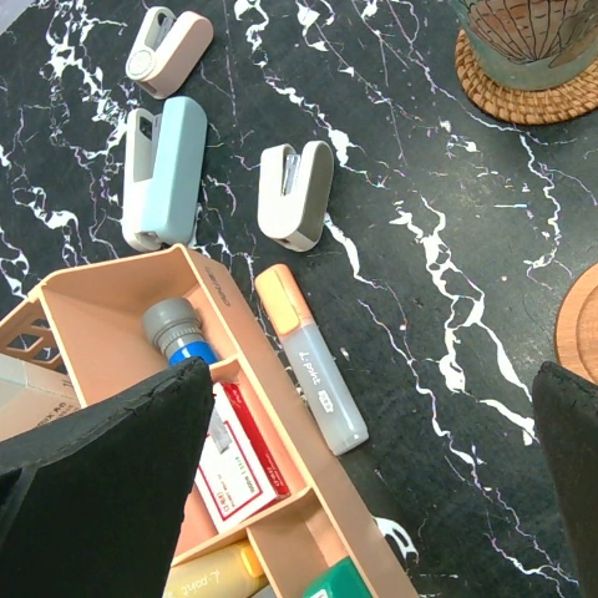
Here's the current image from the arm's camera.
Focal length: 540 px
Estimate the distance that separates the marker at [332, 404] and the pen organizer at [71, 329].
14.1 cm

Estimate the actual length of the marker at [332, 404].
11.5 cm

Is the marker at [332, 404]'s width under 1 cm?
No

